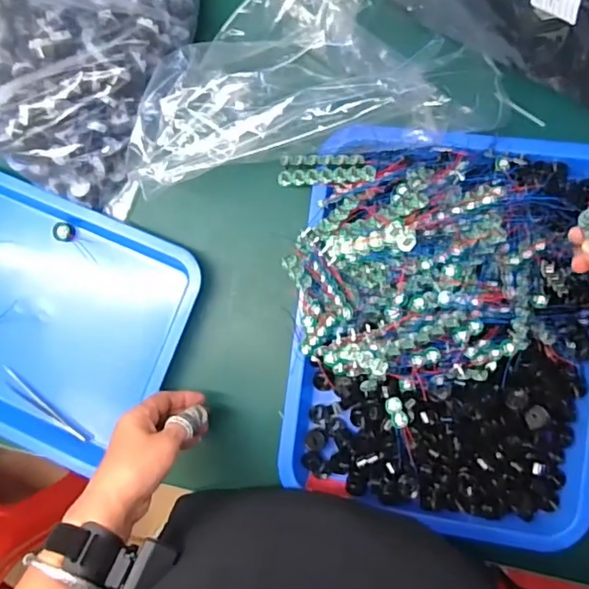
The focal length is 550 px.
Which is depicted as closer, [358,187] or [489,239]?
[489,239]

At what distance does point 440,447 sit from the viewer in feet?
1.687

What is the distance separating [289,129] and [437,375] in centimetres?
26.4

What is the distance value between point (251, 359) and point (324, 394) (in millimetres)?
91

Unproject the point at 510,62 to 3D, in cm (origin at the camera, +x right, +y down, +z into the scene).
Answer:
(19.9, -21.4, 50.7)

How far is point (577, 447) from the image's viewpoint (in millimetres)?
519

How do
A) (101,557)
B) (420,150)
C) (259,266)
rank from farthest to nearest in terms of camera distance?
1. (259,266)
2. (420,150)
3. (101,557)

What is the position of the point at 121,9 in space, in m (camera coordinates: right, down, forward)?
(-0.165, -0.272, 0.527)

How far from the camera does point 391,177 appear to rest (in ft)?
1.729

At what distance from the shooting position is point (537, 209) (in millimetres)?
484

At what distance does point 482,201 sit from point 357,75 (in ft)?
0.616

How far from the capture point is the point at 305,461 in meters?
0.562

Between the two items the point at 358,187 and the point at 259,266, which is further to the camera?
the point at 259,266

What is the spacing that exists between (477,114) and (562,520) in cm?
39.7

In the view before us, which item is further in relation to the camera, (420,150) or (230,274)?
(230,274)

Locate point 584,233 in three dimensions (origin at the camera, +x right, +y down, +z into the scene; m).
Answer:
(0.209, -0.044, 0.394)

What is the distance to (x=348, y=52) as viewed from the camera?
0.545 meters

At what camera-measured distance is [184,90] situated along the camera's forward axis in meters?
0.524

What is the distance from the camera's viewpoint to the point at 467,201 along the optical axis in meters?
0.489

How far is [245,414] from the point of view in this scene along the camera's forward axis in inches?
23.58

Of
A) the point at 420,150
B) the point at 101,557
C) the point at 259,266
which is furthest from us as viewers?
the point at 259,266

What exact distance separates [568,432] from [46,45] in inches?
24.35

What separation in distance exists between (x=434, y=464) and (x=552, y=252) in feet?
0.731
